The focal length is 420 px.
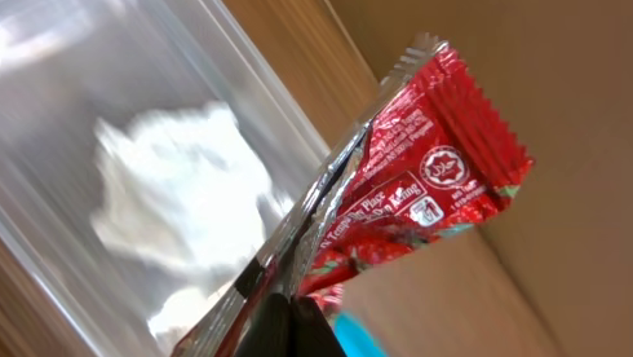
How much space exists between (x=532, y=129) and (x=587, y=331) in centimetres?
20.9

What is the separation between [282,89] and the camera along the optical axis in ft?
1.309

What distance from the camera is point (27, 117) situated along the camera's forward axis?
1.048 ft

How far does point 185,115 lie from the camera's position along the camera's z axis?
0.363m

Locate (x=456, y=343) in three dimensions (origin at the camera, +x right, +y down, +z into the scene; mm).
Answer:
(138, 163, 427)

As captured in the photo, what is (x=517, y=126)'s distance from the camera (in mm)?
320

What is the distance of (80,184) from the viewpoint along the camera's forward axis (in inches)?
12.88

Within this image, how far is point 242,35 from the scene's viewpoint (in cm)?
39.2

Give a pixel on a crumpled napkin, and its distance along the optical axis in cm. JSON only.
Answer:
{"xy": [181, 197], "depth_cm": 35.2}

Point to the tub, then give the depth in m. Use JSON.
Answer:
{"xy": [21, 88], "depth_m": 0.320}

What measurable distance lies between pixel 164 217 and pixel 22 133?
0.129 m

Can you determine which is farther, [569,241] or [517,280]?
[517,280]

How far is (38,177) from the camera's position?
1.041 ft

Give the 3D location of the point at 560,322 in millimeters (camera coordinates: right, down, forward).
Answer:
(233, 138, 416)

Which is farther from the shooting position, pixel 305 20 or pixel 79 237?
pixel 305 20

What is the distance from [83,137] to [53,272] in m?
0.108

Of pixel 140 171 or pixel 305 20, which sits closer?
pixel 140 171

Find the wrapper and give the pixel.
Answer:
(420, 179)

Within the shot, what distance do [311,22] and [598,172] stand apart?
0.917ft

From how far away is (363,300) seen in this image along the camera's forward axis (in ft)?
1.313
